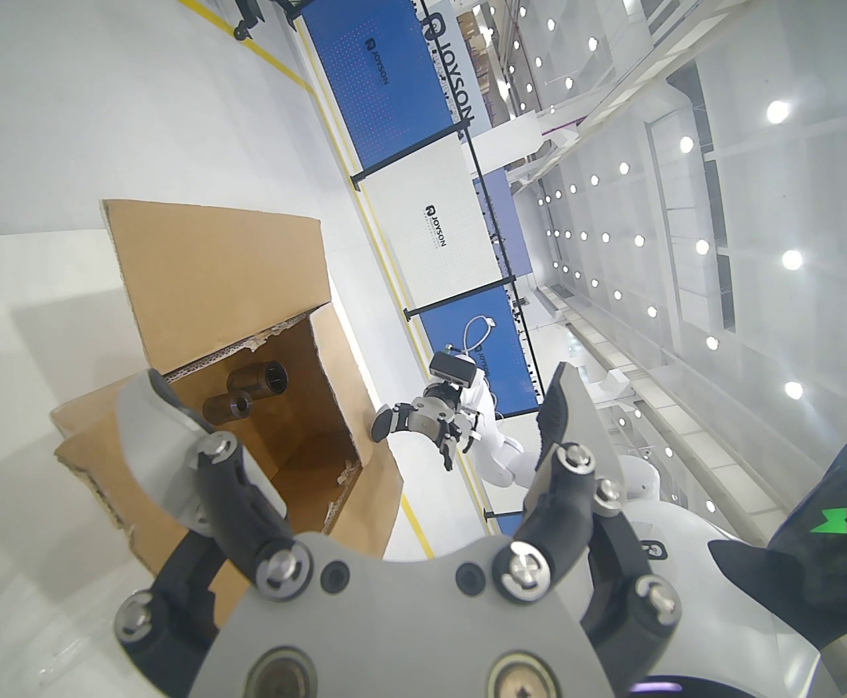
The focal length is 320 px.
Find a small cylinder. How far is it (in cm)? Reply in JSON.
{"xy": [266, 379], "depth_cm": 43.2}
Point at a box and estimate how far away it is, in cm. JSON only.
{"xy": [225, 289], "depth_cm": 27.7}
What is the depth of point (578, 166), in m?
6.77
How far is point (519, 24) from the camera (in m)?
5.57
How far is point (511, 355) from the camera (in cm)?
317.4
